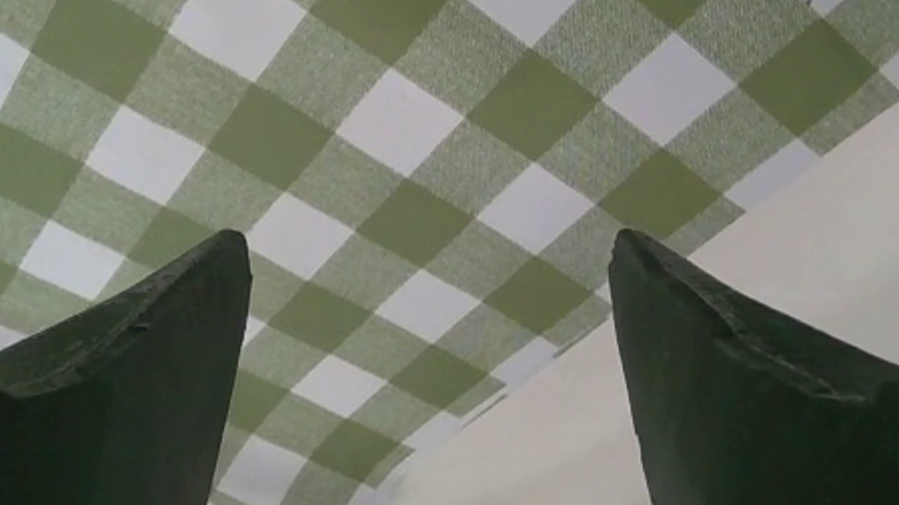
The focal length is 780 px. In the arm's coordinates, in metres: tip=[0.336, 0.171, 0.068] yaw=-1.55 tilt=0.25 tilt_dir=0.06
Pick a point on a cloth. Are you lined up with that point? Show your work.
Cloth: pixel (291, 35)
Going straight down, the gripper lands at: (429, 83)
Gap right in the image ≈ -0.034 m
Gap up in the image ≈ 0.014 m
Image right, in the arm's axes = (cos(yaw), sin(yaw)) = (cos(-1.55), sin(-1.55)) = (0.021, -1.000)
Image up, in the arm's axes = (-sin(yaw), cos(yaw)) = (1.000, 0.021)
Move = gap right × image right + gap up × image up = -0.034 × (0.021, -1.000) + 0.014 × (1.000, 0.021) = (0.013, 0.034) m
New position = tip + move = (0.336, 0.171) + (0.013, 0.034) = (0.349, 0.205) m
Distance to move = √(0.013² + 0.034²) = 0.036 m
Lined up (within 0.02 m)? 0.036 ≥ 0.02, so no
